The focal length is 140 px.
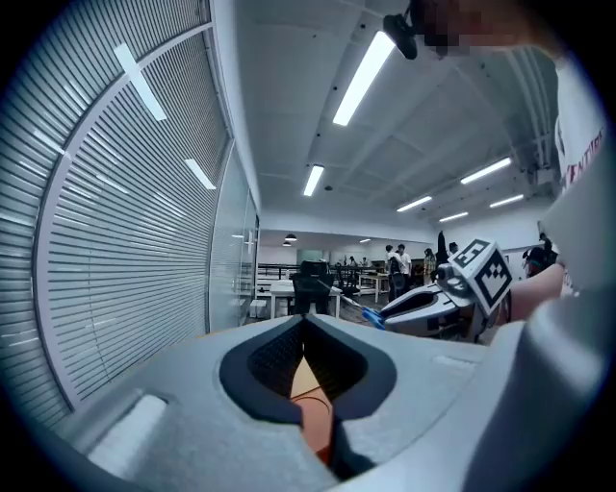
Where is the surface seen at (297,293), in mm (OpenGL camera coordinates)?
(-112, -605, -1727)

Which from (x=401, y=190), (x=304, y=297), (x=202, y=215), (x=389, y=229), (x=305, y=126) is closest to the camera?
(x=202, y=215)

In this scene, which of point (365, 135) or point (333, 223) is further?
point (333, 223)

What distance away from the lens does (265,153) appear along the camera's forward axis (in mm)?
2958

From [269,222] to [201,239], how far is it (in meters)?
3.589

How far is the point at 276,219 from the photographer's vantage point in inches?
176.83

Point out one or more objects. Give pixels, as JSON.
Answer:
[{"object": "box", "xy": [314, 409]}]

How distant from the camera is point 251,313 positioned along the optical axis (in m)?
2.578

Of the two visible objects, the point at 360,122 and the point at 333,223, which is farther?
the point at 333,223

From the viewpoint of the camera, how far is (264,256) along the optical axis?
4.865 metres

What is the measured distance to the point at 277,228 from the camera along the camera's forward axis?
448.2 centimetres

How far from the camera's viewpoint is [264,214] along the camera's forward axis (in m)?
4.429

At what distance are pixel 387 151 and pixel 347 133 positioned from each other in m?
1.124

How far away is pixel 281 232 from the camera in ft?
15.257

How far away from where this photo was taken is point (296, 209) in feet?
15.153

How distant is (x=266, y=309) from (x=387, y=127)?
14.729ft

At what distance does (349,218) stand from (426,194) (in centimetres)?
306.5

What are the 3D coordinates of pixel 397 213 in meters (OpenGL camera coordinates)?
(3.696, 1.253, -5.278)
